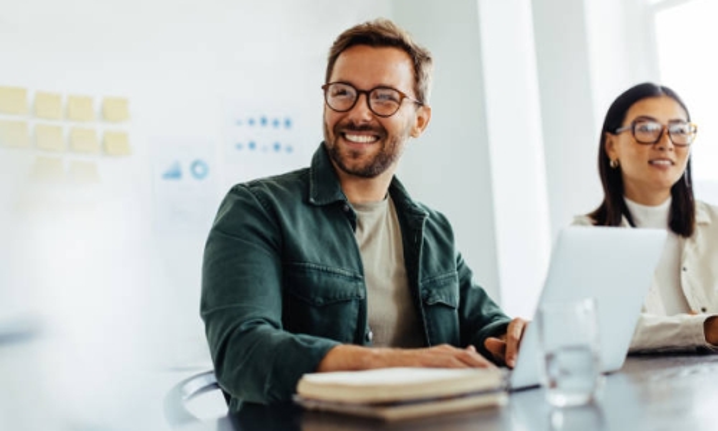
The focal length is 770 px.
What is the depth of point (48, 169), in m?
2.40
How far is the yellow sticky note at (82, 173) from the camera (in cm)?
247.3
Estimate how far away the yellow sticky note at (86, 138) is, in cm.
249.0
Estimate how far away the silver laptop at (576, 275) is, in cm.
110.9
